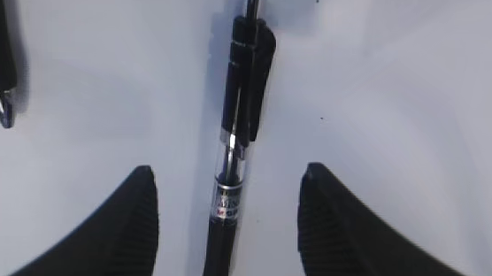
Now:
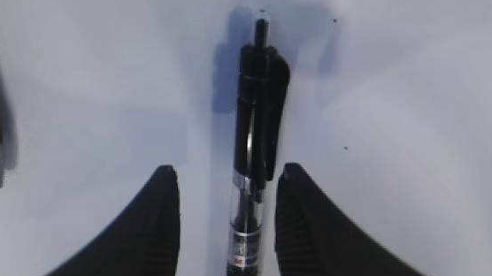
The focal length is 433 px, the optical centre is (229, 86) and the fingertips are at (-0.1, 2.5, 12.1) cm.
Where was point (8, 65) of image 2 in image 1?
[27, 17]
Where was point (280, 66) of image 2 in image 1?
[267, 37]
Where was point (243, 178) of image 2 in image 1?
[229, 135]
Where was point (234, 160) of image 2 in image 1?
[222, 119]
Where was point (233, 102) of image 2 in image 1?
[225, 65]
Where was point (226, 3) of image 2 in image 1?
out of view
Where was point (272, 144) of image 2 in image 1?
[256, 107]
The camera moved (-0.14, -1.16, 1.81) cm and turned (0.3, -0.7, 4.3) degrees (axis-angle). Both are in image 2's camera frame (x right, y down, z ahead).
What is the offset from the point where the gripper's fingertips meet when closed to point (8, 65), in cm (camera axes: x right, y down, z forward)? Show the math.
In image 1: (27, 17)
Lens distortion: small
Without the rotation = (27, 17) rotated by (-0.3, 0.7, -4.3) degrees = (29, 35)
Shift in y = 35 - 65 = -30 px
Pixels from centre = 35 - 86 = -51 px
Depth = (focal length × move down - pixels from centre × move ahead) / shift = (433 × (-1.16) - (-51) × 1.81) / (-30) = (-502.28 - (-92.31)) / (-30) = -409.97 / (-30) = 13.7 cm
Right of the camera = (x - centre x) × depth / focal length = (8 - 229) × 13.7 / 433 = -7.0 cm
Down from the camera = (y - centre y) × depth / focal length = (65 - 86) × 13.7 / 433 = -0.7 cm
Offset = (right, down, depth) - fingertips = (-7.0, -0.7, 13.7) - (-0.1, 2.5, 12.1) = (-6.9, -3.2, 1.6) cm
Is that point where the fingertips would close? no
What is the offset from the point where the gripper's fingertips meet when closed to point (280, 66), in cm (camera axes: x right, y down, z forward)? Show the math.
In image 1: (267, 37)
Lens distortion: small
Without the rotation = (267, 37) rotated by (-0.3, 0.7, -4.3) degrees = (269, 36)
Shift in y = 36 - 66 = -30 px
Pixels from centre = 36 - 86 = -50 px
Depth = (focal length × move down - pixels from centre × move ahead) / shift = (433 × (-1.16) - (-50) × 1.81) / (-30) = (-502.28 - (-90.5)) / (-30) = -411.78 / (-30) = 13.7 cm
Right of the camera = (x - centre x) × depth / focal length = (280 - 229) × 13.7 / 433 = 1.6 cm
Down from the camera = (y - centre y) × depth / focal length = (66 - 86) × 13.7 / 433 = -0.6 cm
Offset = (right, down, depth) - fingertips = (1.6, -0.6, 13.7) - (-0.1, 2.5, 12.1) = (1.7, -3.1, 1.6) cm
Is that point where the fingertips would close? no
